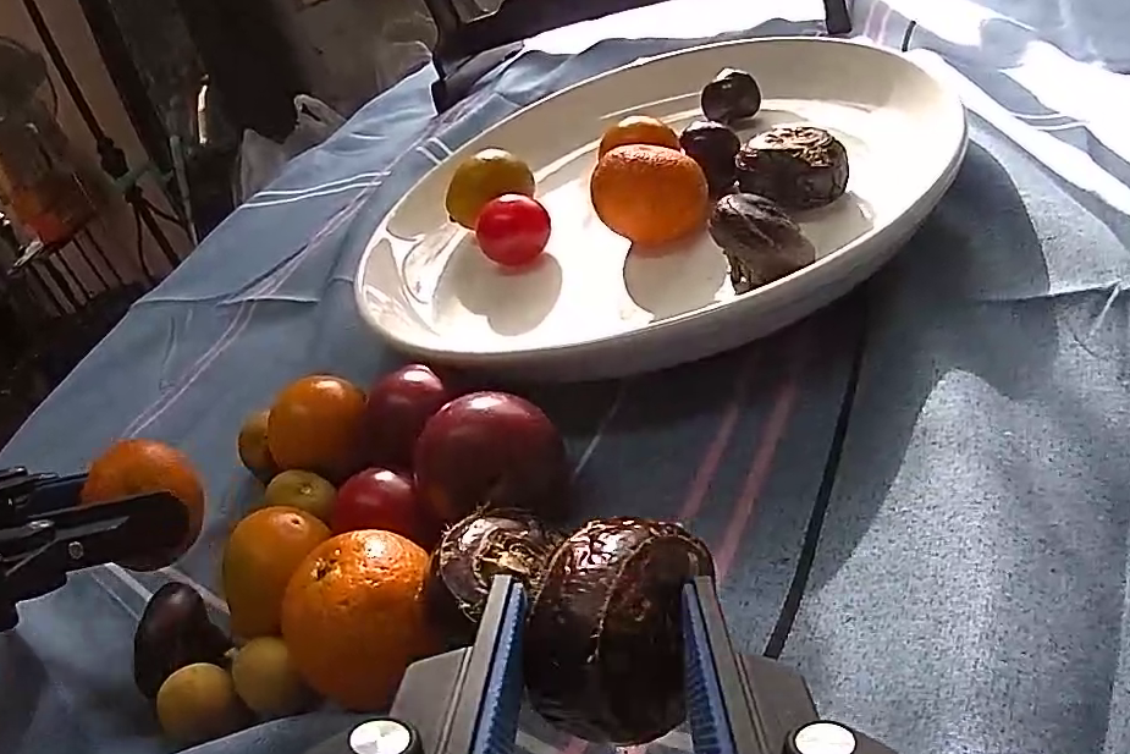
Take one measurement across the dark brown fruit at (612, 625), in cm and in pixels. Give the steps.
True span: about 3.8 cm
Edges: (591, 738), (634, 518)
Span in pixels = sqrt((634 - 591)^2 + (738 - 518)^2) = 224 px
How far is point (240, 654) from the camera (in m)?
0.184
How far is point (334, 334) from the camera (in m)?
0.328
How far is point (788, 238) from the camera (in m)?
0.227
